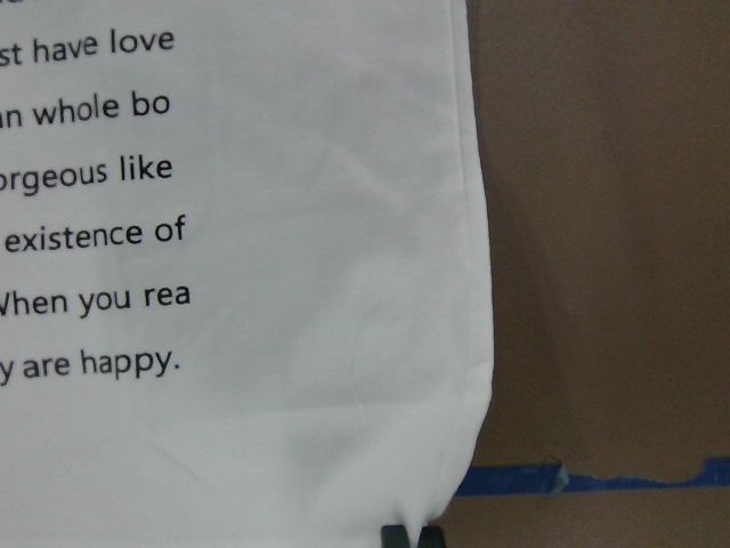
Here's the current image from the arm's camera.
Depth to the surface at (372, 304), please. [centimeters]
It's about 18.2 centimeters away.
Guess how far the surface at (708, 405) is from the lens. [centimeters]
It's roughly 17.9 centimeters from the lens.
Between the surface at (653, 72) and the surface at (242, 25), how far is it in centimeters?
It's about 14.3 centimeters.
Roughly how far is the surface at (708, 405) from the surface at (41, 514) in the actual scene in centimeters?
My estimate is 23.7 centimeters.
